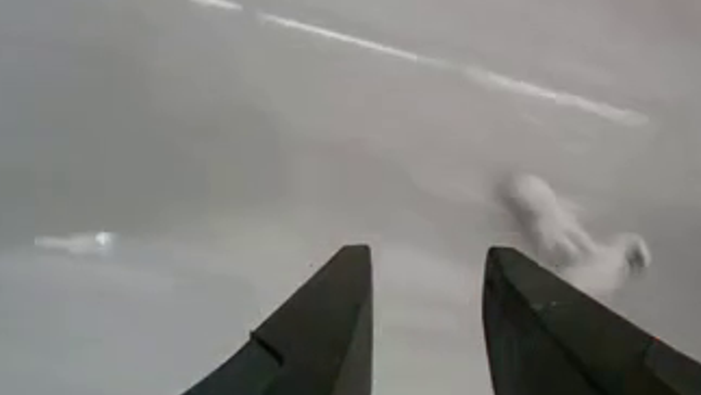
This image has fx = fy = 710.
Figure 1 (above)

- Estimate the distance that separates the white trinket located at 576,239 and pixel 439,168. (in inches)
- 2.3 inches
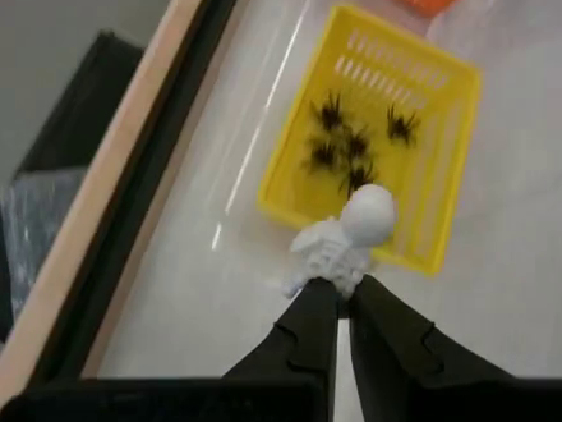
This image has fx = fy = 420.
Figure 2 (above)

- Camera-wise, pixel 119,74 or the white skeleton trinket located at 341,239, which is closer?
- The white skeleton trinket located at 341,239
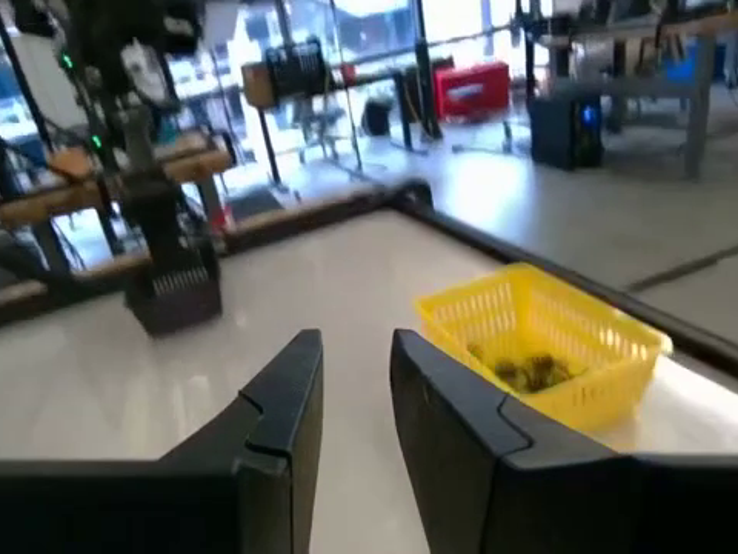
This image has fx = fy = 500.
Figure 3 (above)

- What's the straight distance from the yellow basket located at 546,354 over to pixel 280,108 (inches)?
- 127.1 inches
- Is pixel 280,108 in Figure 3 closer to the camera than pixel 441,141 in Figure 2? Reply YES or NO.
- NO
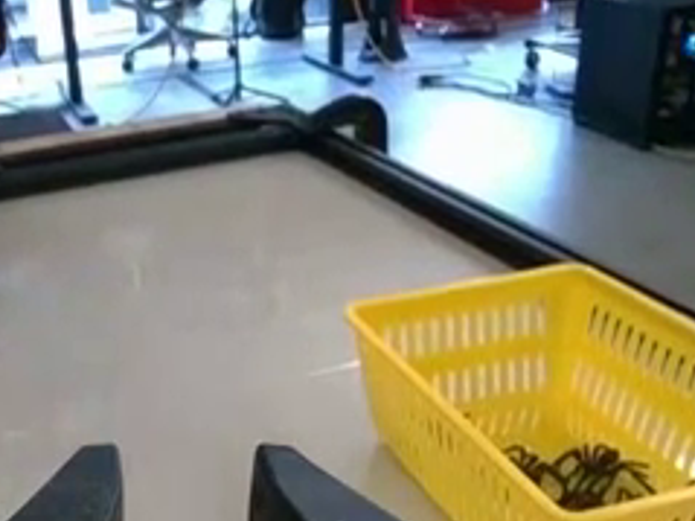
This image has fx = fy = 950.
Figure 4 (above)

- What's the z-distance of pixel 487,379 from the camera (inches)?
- 17.0 inches
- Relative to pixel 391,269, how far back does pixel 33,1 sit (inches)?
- 95.6 inches
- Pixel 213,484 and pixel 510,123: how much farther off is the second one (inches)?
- 130.7 inches
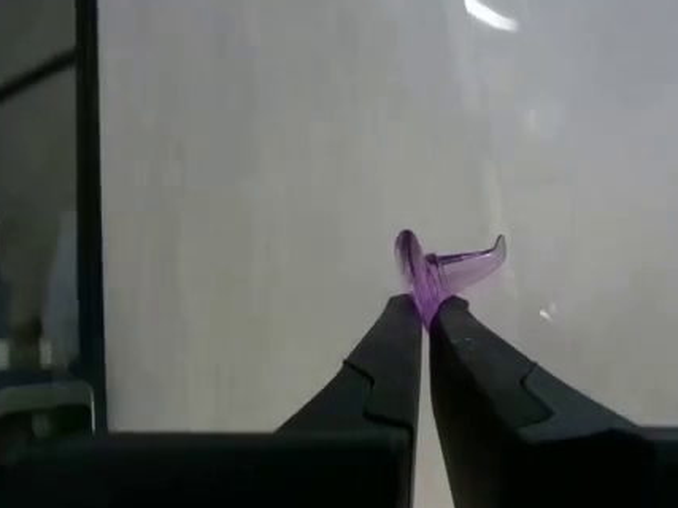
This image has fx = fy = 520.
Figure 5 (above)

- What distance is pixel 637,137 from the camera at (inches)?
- 6.0 inches
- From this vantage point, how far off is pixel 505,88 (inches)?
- 6.9 inches
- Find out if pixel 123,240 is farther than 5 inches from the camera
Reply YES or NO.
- YES
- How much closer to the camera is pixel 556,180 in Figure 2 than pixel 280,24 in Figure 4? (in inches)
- 135.9 inches
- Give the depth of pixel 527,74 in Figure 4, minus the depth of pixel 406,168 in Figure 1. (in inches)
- 146.3 inches
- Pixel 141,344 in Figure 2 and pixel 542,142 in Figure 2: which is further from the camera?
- Pixel 542,142 in Figure 2
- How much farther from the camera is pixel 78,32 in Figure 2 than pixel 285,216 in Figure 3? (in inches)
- 15.0 inches
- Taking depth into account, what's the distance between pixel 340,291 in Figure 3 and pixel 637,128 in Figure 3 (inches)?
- 162.9 inches
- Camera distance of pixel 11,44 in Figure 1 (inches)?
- 7.3 inches
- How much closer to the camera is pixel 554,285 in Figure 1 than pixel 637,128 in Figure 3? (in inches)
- 153.3 inches
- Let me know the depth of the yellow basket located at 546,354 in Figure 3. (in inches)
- 16.7 inches
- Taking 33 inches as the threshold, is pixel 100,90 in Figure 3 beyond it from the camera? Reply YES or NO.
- NO
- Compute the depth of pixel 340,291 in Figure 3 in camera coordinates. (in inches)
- 23.0 inches
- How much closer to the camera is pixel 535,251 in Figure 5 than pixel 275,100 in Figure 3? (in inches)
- 123.0 inches
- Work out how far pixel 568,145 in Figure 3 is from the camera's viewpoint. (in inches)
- 130.7 inches
